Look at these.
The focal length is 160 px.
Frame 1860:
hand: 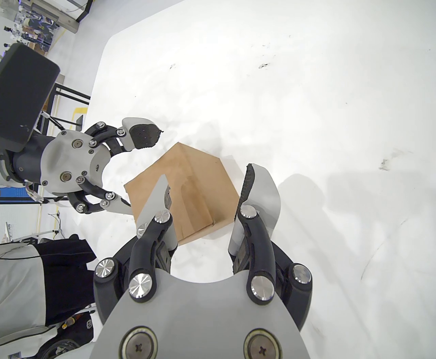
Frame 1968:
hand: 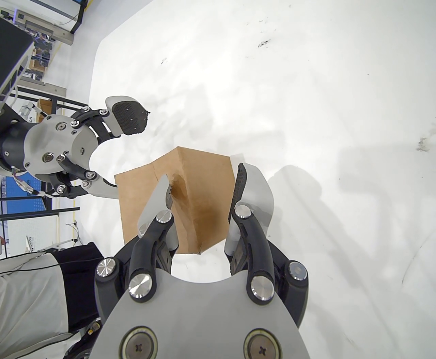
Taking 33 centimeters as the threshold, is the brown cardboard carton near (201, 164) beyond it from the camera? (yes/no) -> No.
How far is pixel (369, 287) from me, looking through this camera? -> 10.6 centimeters.
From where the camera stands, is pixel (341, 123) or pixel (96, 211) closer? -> Pixel (341, 123).
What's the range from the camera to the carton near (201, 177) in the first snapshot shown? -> 13.4 centimeters.
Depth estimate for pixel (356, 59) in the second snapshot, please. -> 11.1 centimeters.
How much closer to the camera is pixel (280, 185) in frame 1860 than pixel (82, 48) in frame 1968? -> 226.7 centimeters.
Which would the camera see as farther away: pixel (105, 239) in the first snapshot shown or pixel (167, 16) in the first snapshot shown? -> Pixel (105, 239) in the first snapshot shown.
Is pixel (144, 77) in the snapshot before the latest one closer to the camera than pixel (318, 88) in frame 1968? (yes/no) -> No.
